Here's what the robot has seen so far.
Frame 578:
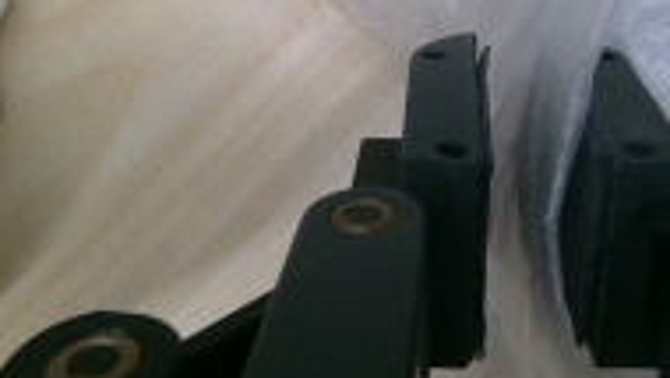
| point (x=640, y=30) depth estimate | 9.6 cm. |
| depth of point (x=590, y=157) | 8.1 cm. |
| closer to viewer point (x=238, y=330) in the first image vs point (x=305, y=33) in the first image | Point (x=238, y=330) in the first image. |
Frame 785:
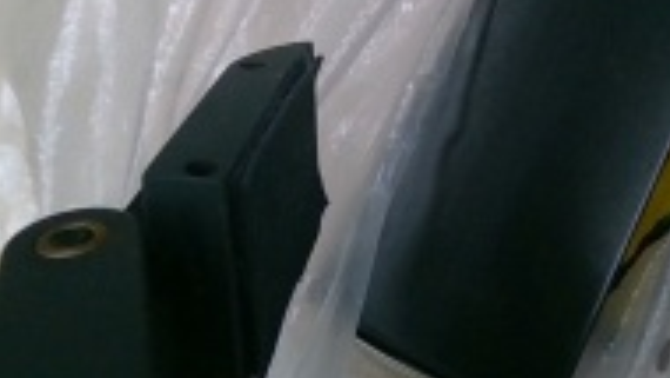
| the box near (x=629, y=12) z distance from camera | 14.7 cm. |
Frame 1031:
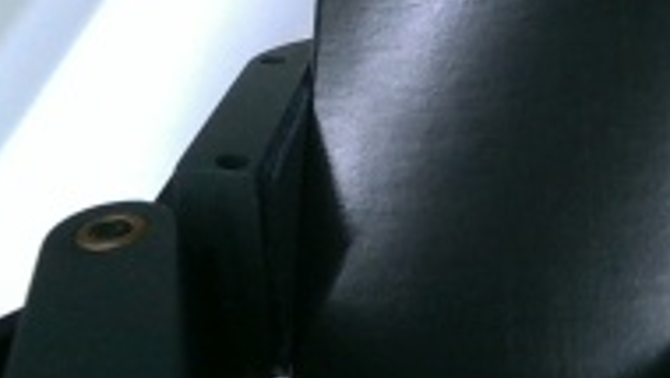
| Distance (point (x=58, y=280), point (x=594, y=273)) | 5.5 cm. |
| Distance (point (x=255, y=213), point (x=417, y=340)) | 2.4 cm. |
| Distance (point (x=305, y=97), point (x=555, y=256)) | 3.6 cm. |
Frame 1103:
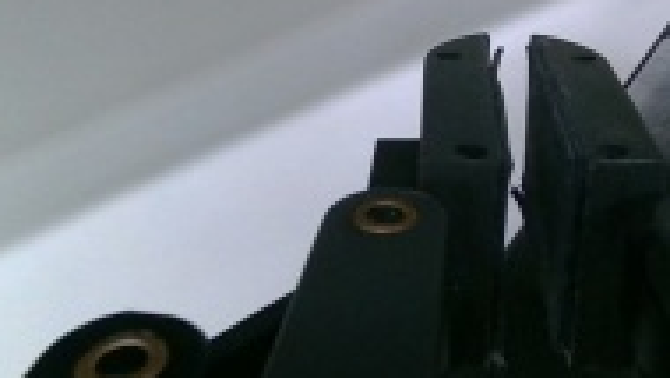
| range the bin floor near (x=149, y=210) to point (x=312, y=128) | 4.6 cm. |
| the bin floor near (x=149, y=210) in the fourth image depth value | 20.9 cm. |
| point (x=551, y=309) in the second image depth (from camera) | 14.6 cm. |
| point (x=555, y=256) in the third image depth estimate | 8.7 cm. |
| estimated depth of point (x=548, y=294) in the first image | 9.5 cm. |
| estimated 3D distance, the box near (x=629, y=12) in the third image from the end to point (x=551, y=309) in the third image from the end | 6.2 cm. |
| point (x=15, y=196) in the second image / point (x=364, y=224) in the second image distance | 9.5 cm. |
